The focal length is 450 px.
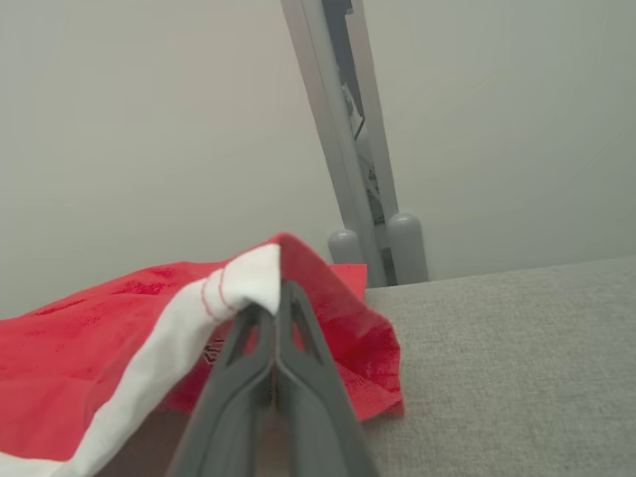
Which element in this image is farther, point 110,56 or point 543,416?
point 110,56

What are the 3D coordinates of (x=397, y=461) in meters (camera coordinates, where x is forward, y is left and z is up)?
(0.171, -0.030, -0.086)

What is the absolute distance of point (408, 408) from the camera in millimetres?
191

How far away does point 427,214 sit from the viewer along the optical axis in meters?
0.543

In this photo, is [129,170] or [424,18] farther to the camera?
[129,170]

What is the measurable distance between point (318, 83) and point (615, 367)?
367 millimetres

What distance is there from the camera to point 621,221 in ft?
1.719

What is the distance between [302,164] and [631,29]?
12.69 inches

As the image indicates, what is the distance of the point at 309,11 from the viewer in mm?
431

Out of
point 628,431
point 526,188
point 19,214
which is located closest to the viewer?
point 628,431

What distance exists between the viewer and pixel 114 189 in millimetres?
545

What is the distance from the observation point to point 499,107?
468mm

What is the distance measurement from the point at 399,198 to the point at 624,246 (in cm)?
26.1

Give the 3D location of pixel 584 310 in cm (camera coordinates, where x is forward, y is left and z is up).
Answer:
(21.9, -12.4, -3.3)

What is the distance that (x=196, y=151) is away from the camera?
0.510m

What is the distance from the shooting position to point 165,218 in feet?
1.853

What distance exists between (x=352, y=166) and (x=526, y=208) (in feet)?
0.656

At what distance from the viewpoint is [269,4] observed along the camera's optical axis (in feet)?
1.394

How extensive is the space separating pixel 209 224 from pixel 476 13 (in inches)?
14.43

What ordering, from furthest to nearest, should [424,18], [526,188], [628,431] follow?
1. [526,188]
2. [424,18]
3. [628,431]

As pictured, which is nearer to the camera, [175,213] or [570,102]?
[570,102]

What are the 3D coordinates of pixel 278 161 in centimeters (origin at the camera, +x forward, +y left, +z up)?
(51.0, 4.7, 8.9)
